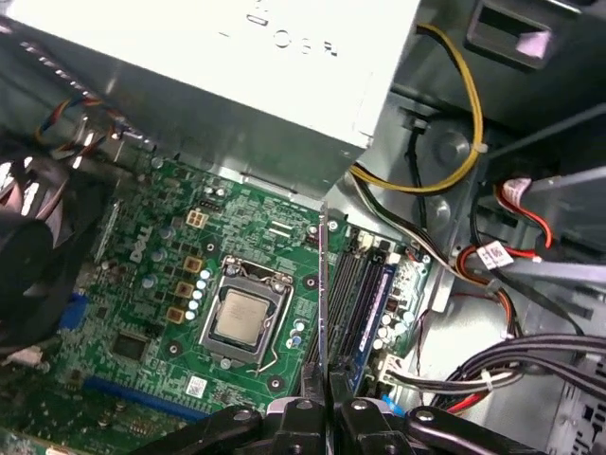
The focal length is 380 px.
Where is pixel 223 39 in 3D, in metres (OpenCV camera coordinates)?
(-0.027, -0.067, 0.128)

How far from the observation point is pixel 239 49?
12.8cm

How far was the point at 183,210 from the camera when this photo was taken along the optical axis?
0.871 feet

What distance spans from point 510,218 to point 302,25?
0.232 m

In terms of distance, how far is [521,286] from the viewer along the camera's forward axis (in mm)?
211

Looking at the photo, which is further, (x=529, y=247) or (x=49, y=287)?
(x=529, y=247)

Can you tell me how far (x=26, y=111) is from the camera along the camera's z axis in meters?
0.179

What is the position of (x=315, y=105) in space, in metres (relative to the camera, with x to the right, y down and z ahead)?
(0.005, -0.044, 0.130)

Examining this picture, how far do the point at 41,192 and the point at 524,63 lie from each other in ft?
0.697

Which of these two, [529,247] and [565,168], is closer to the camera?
[565,168]

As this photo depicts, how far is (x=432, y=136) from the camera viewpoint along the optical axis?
0.292m

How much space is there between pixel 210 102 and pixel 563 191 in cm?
19.0

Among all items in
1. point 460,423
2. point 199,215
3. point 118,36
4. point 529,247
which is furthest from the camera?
point 529,247

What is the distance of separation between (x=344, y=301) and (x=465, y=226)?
110 millimetres

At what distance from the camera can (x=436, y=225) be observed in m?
0.288

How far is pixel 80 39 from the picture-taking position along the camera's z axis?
126 millimetres

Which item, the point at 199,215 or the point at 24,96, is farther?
the point at 199,215

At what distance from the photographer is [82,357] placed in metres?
0.257

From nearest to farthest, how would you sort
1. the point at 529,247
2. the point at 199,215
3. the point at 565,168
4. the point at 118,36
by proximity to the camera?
the point at 118,36, the point at 565,168, the point at 199,215, the point at 529,247

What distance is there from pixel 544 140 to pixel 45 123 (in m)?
0.274

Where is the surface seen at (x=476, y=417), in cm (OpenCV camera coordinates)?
(13.8, 14.6, 29.3)

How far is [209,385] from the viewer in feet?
0.858

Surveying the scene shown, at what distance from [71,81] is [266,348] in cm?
19.4
